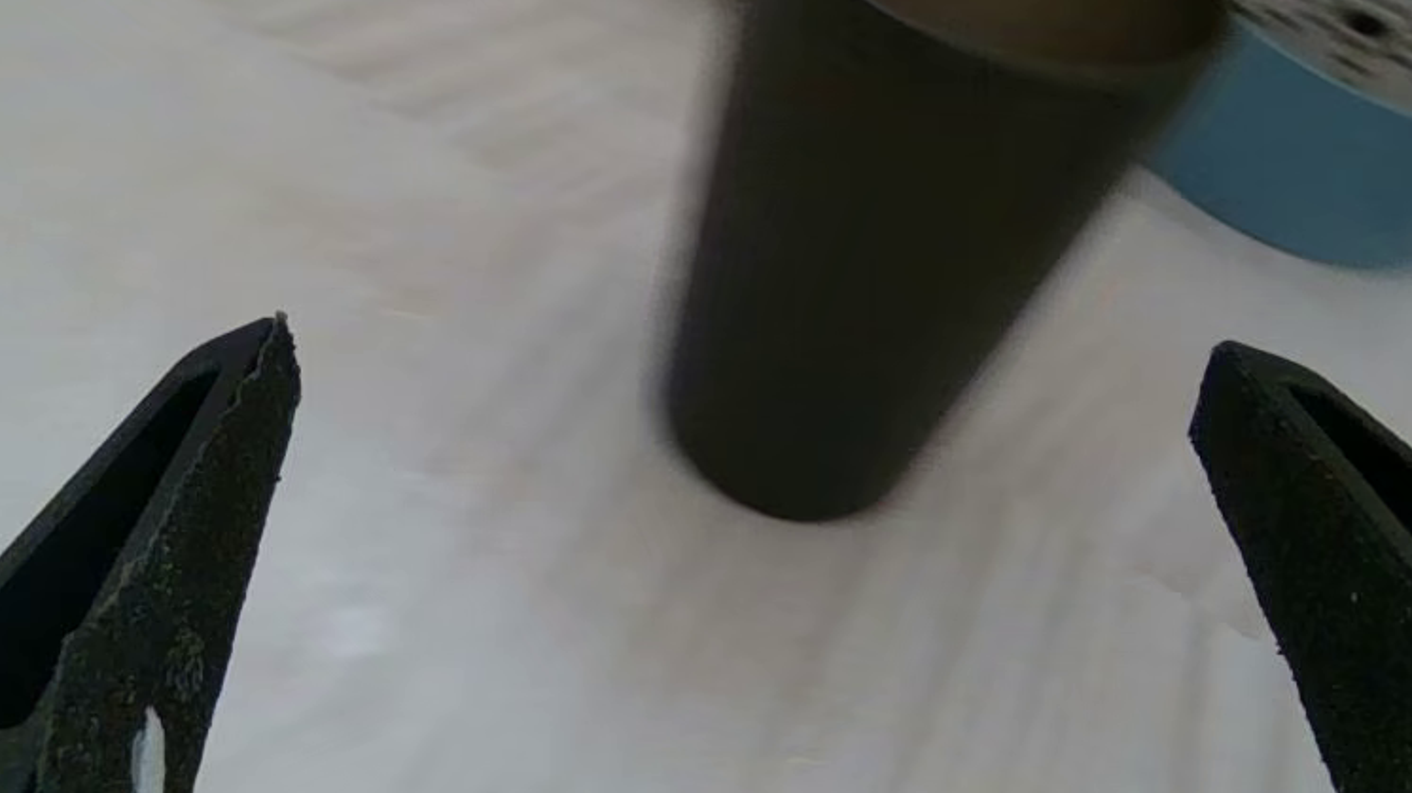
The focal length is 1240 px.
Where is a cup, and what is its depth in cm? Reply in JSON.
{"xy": [920, 171], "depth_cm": 19.0}
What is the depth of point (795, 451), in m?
0.25
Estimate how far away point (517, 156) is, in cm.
32.9
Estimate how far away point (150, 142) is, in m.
0.30
